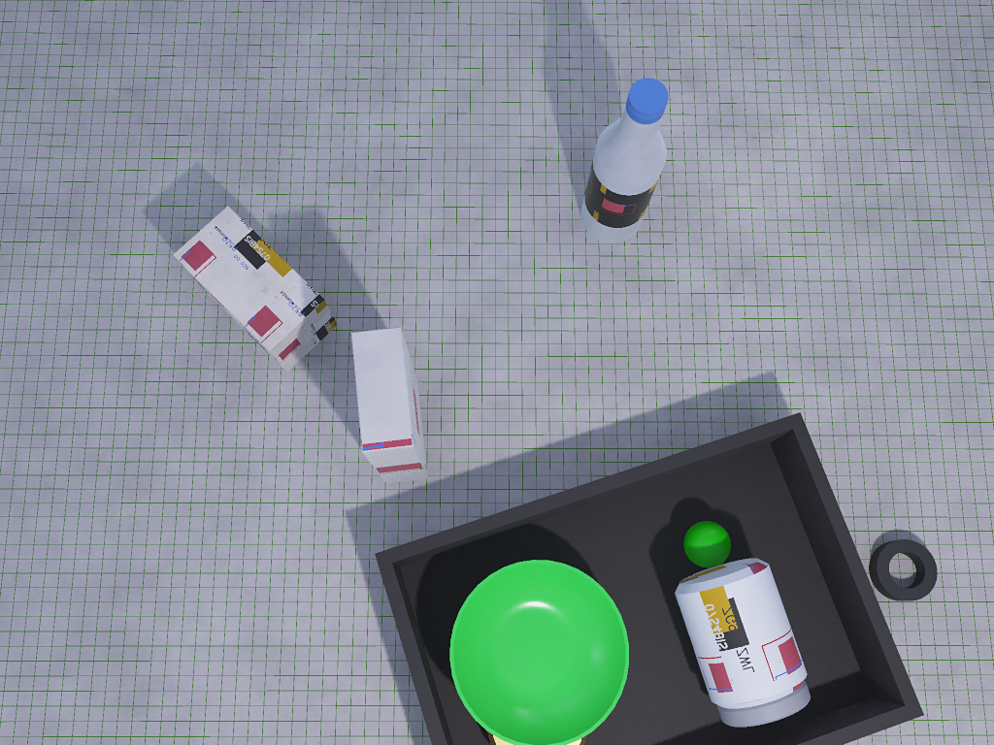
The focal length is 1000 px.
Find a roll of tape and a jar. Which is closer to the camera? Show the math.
Roll of tape: pixel (921, 566), depth ≈ 88.6 cm
Jar: pixel (744, 642), depth ≈ 78.0 cm
Depths: 78.0 < 88.6
Closer: jar
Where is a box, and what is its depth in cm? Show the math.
Position in the image: (257, 288)
Opposite edges: (200, 230), (315, 345)
Size in the image = √((315 - 200)² + (345 - 230)²) = 163 px
Real size ≈ 14.4 cm
Distance from the camera = focal length × real size / size in the image = 1000 × 14.4 / 163 = 88.3 cm
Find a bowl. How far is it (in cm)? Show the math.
Position in the image: (539, 654)
Opposite edges: (450, 652), (628, 652)
Size in the image = 628 - 450 = 178 px
Real size ≈ 14.6 cm
Distance from the camera = focal length × real size / size in the image = 1000 × 14.6 / 178 = 82.0 cm
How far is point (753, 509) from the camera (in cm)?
90.7
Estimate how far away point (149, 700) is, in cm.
86.6
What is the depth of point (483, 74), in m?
1.010
